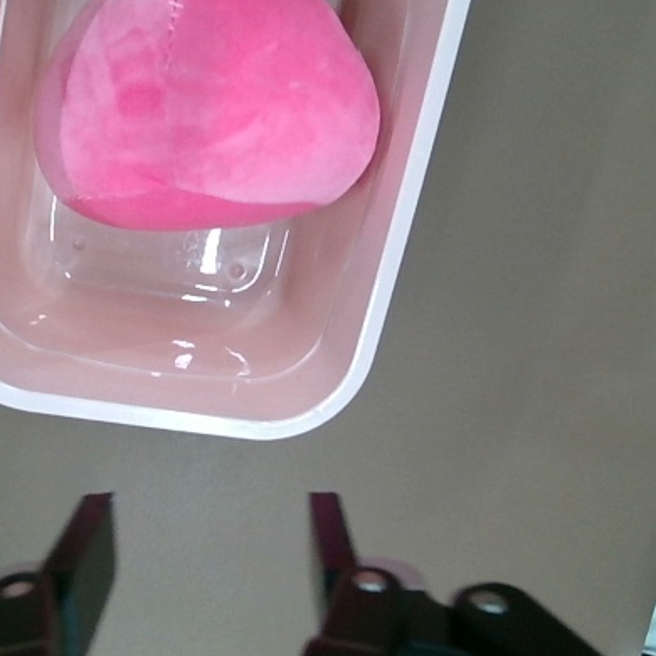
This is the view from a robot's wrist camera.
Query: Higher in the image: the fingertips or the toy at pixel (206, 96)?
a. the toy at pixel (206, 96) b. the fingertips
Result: a. the toy at pixel (206, 96)
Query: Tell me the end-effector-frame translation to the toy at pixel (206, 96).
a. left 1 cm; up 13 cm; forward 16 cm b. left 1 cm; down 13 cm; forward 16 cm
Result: a. left 1 cm; up 13 cm; forward 16 cm
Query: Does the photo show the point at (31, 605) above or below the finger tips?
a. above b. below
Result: b. below
